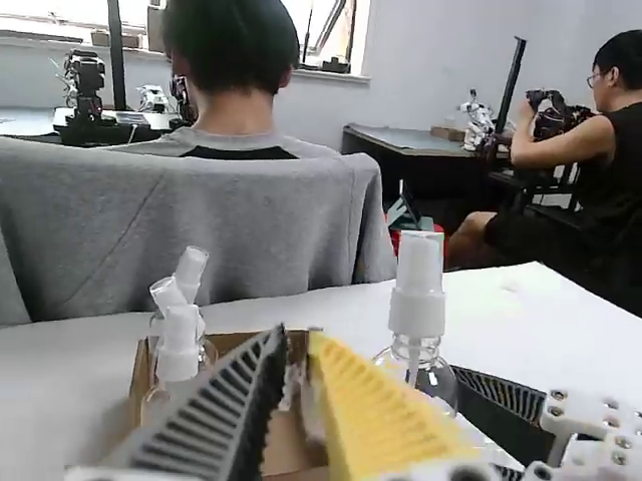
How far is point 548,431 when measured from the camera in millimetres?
167

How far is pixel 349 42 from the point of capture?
2357 millimetres

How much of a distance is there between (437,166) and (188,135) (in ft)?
5.958

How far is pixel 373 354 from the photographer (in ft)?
1.630

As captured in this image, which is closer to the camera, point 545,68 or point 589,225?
point 589,225

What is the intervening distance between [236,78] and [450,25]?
7.304 ft

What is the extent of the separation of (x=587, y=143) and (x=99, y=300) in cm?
161.6

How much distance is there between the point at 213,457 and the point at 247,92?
603 mm

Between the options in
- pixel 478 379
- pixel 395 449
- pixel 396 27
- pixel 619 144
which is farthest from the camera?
pixel 396 27

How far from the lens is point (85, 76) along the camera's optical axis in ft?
3.341

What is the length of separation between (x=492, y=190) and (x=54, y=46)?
207.4 cm

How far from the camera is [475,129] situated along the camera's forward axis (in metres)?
2.223

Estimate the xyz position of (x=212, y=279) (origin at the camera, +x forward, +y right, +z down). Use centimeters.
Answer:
(55.1, -13.4, 4.5)

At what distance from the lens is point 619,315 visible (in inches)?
24.99

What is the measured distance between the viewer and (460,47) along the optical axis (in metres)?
2.523

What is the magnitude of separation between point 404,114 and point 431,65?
0.295 m

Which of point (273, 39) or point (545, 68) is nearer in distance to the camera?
point (273, 39)

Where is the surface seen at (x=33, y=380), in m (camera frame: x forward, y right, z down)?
(0.415, -0.264, 0.126)

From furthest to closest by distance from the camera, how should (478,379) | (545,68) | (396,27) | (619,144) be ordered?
(545,68), (396,27), (619,144), (478,379)

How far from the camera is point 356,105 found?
2.432m

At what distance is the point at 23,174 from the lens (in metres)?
0.434

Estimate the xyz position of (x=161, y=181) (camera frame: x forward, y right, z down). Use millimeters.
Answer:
(476, -169, -63)
